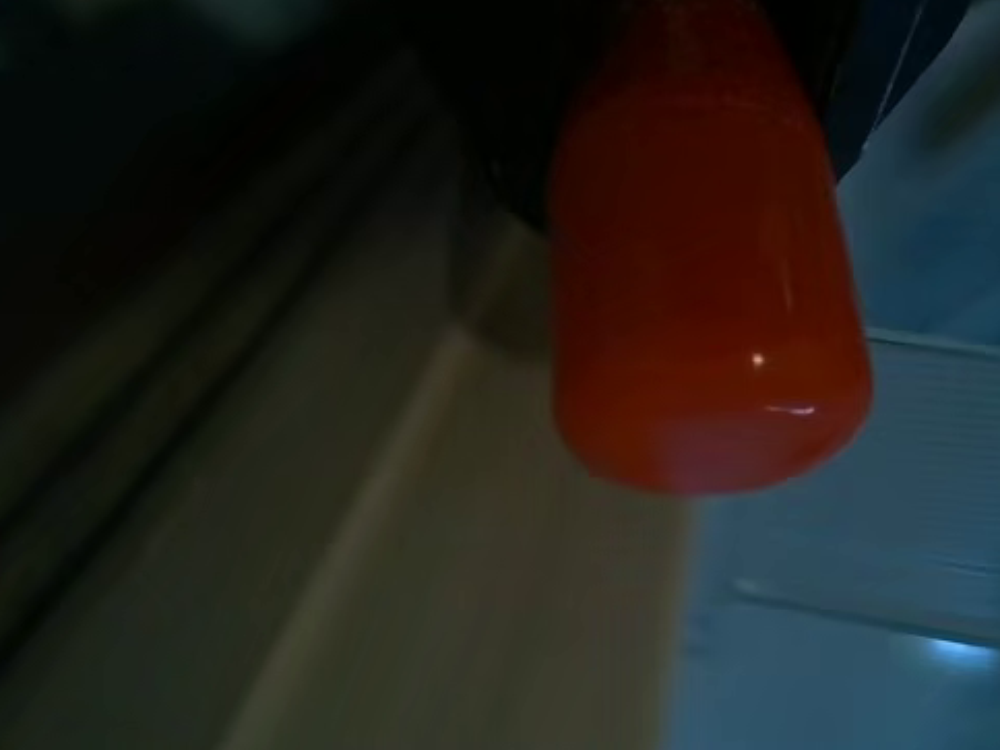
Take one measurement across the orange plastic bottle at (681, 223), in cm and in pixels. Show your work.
Real size ≈ 2.3 cm
Edge pixels: (552, 239), (833, 206)
Size in the image = √((833 − 552)² + (239 − 206)²) = 283 px
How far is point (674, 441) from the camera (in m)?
0.062
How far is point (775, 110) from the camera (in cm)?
6.4
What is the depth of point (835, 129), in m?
0.077
